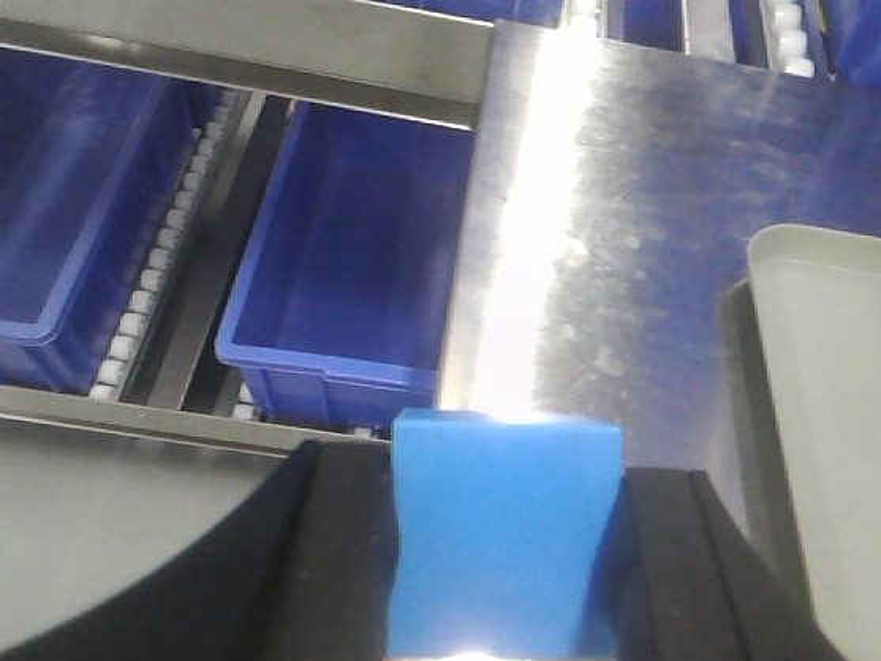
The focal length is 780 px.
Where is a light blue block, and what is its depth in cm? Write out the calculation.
Location: (503, 502)
Opposite edges: (503, 654), (508, 422)
Size in pixels = √((508 − 503)² + (654 − 422)²) = 232 px
Real size ≈ 3.5 cm
Distance = focal length × real size ÷ size in pixels = 780 × 3.5 ÷ 232 = 11.8 cm
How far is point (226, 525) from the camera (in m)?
0.091
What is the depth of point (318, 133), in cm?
105.8
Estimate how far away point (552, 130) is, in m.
0.463
